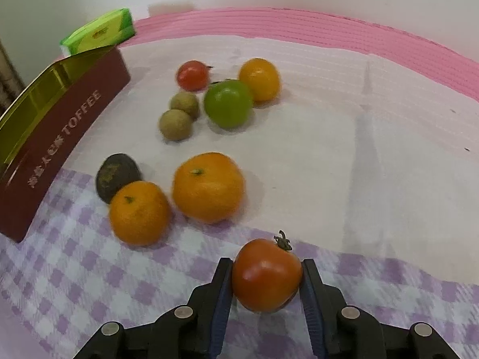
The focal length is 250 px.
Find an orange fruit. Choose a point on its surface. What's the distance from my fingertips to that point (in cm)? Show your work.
Where the fingertips would meet: at (266, 269), depth ≈ 12.9 cm
Orange fruit: at (209, 183), depth ≈ 12.3 cm
Ahead = object depth − fingertip depth = 12.3 − 12.9 = -0.6 cm
Right of the fingertips ≈ -2.9 cm
Down from the fingertips ≈ -4.5 cm
Total distance = √(ahead² + right² + down²) = √((-0.6)² + (-2.9)² + (-4.5)²) = 5.4 cm
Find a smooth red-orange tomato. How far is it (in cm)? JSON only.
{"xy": [267, 274], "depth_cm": 10.1}
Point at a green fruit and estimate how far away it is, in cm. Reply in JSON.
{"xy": [227, 100], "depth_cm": 16.2}
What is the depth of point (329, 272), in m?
0.13
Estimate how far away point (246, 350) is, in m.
0.11
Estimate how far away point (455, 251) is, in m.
0.12
